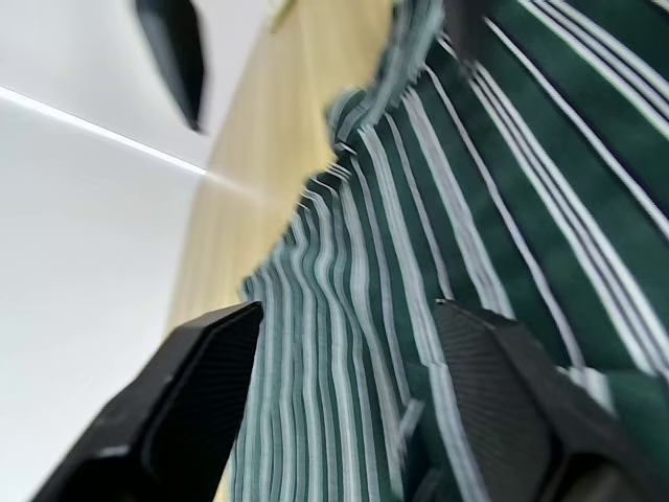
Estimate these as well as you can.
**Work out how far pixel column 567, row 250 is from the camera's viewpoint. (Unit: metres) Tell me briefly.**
0.109 m or so.

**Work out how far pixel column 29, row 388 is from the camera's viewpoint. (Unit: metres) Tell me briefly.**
0.541 m or so.

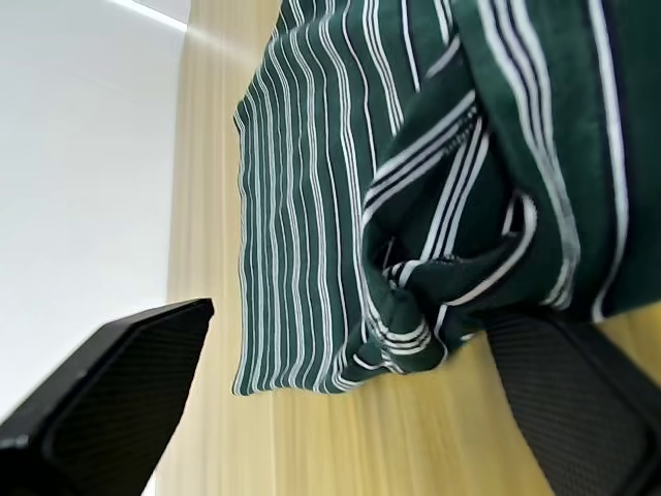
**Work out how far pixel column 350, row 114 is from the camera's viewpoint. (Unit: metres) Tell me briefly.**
0.167 m or so.

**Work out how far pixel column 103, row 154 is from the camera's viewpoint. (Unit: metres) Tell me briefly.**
0.650 m or so.

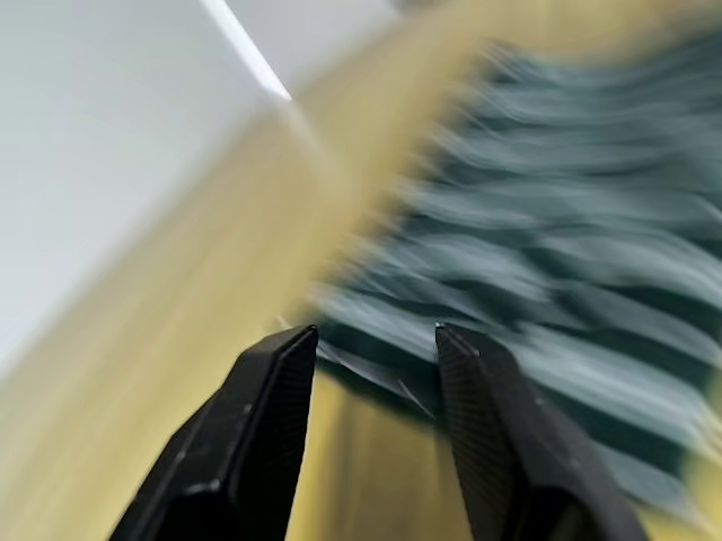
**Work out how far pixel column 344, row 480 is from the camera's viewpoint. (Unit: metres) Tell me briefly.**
0.115 m or so.

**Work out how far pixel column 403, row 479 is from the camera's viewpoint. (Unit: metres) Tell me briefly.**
0.105 m or so.

